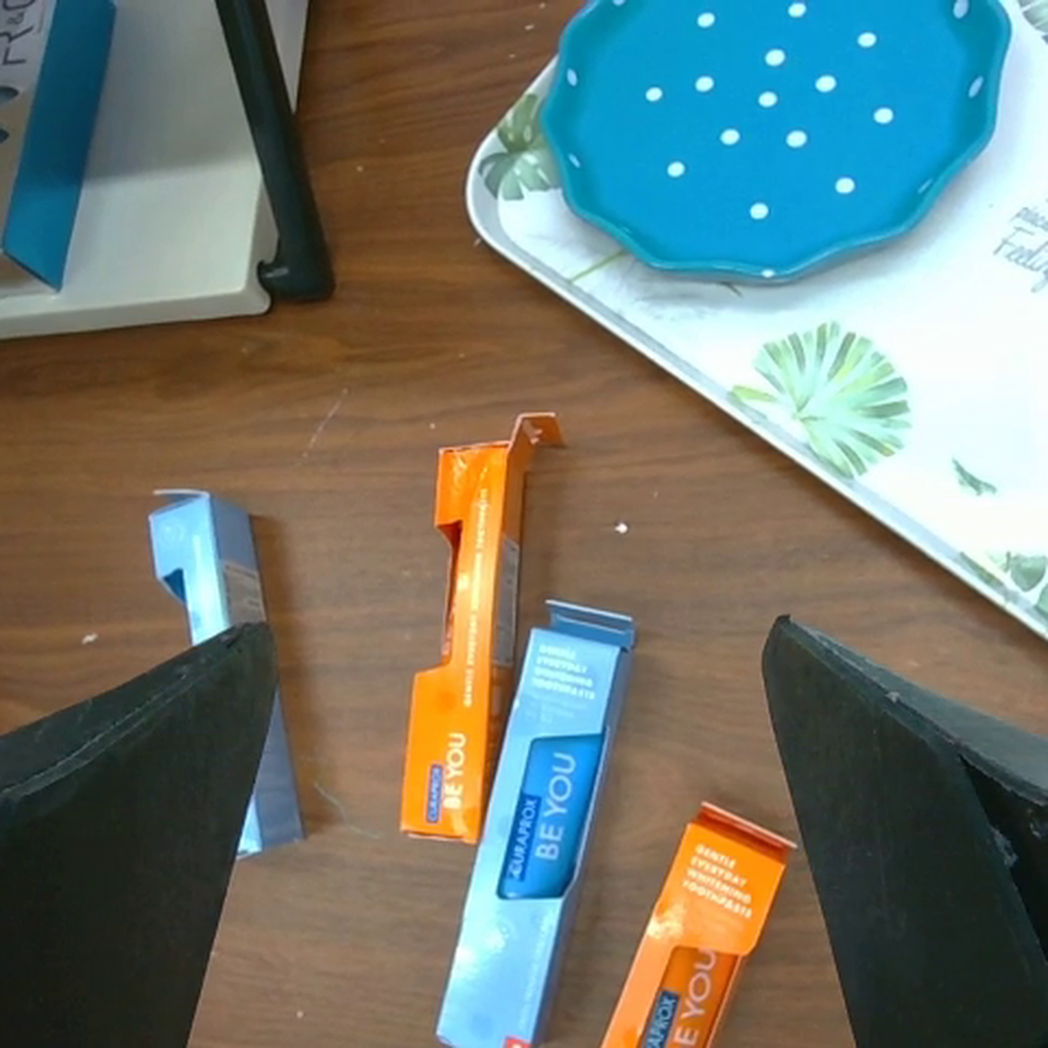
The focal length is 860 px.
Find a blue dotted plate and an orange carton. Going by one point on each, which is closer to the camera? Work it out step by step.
Blue dotted plate: pixel (760, 140), depth ~ 38.0 cm
Orange carton: pixel (459, 697), depth ~ 33.9 cm
Compare the depths: 33.9 < 38.0
Closer to the camera: orange carton
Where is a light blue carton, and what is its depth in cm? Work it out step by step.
Location: (529, 872)
Opposite edges: (486, 819), (589, 843)
Span in the image = sqrt((589 - 486)**2 + (843 - 819)**2) = 106 px
Physical span ~ 4.2 cm
Depth = focal length * physical span / span in the image = 860 * 4.2 / 106 = 34.1 cm
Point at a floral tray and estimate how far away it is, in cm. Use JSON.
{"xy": [990, 380], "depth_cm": 34.3}
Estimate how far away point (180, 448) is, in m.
0.445
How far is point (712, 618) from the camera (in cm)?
35.7
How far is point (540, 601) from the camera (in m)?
0.378
